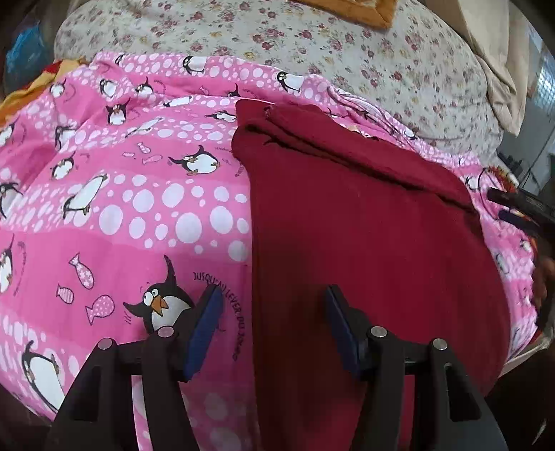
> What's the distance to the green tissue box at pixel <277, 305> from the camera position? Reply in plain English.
I can't see the green tissue box here.
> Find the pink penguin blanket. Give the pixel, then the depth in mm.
<113, 207>, 129 mm
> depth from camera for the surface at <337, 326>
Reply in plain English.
The surface at <337, 326> sits about 89 mm away.
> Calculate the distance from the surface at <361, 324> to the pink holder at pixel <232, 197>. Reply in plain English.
I don't see the pink holder anywhere in the frame.
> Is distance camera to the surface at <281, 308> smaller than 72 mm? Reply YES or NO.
NO
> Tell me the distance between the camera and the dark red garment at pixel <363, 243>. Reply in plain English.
I'd estimate 163 mm.
